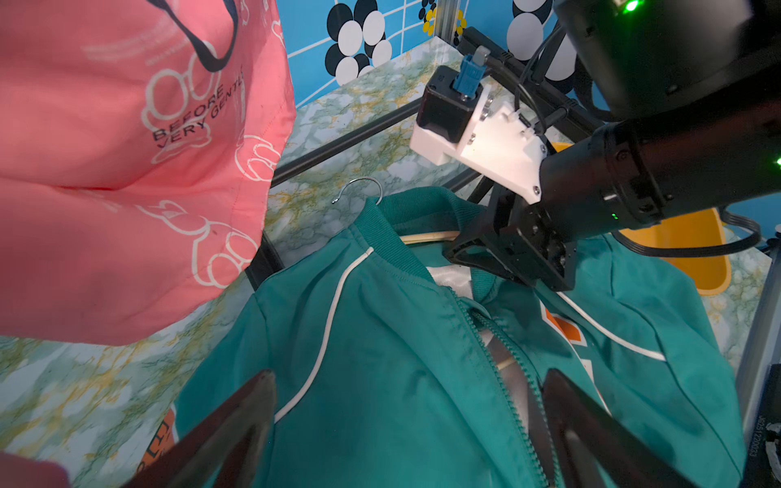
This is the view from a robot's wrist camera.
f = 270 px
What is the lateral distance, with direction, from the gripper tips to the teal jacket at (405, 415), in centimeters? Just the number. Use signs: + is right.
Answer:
+0.1
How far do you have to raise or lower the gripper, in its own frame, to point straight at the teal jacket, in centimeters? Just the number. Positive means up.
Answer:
-8.0
